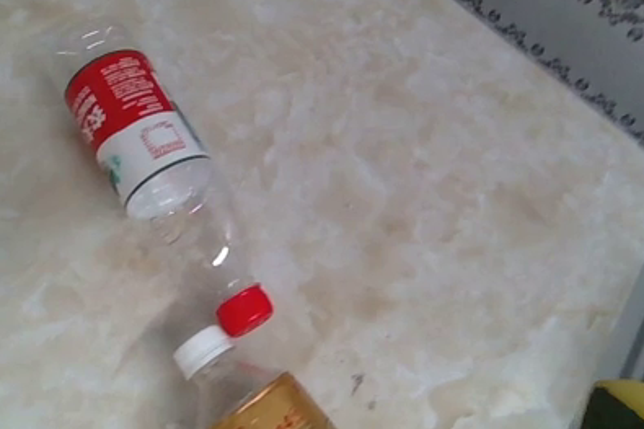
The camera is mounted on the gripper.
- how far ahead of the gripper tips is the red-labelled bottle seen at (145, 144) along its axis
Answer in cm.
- 28.1 centimetres
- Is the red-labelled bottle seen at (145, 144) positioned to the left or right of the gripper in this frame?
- left
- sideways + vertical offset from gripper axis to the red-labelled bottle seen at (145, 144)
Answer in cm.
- left 6.9 centimetres; down 8.0 centimetres
